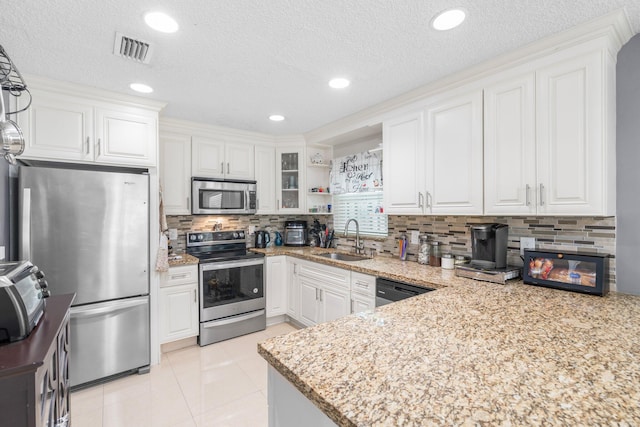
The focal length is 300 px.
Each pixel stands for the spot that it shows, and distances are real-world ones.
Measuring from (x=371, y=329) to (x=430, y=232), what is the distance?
1808mm

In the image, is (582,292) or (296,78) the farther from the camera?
(296,78)

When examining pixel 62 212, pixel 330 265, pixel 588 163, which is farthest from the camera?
pixel 330 265

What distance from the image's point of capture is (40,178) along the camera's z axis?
212 centimetres

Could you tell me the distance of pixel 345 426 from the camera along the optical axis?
67 cm

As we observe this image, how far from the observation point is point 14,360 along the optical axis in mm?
992

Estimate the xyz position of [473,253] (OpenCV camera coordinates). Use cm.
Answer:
(113, 29, 222)

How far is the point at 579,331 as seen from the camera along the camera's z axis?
3.77 feet

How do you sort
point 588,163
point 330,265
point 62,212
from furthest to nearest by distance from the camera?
point 330,265
point 62,212
point 588,163

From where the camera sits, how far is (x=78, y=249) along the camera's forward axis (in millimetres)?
2256

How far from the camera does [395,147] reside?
2660mm

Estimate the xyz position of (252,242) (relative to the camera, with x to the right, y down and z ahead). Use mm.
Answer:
(-880, 378, 3932)

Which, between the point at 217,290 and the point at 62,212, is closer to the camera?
the point at 62,212

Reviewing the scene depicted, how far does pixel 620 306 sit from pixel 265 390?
225 cm

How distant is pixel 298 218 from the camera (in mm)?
4297

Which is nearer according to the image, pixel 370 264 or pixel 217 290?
pixel 370 264

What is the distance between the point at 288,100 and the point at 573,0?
193 centimetres

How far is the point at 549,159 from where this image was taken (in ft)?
5.82

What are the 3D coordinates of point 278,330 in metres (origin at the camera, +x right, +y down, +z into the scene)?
(-0.47, 1.33, 3.42)

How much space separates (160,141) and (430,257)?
2.88 meters

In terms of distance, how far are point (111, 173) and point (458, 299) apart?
103 inches

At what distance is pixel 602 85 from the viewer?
1.59 metres

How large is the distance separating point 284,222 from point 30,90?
2.77 metres
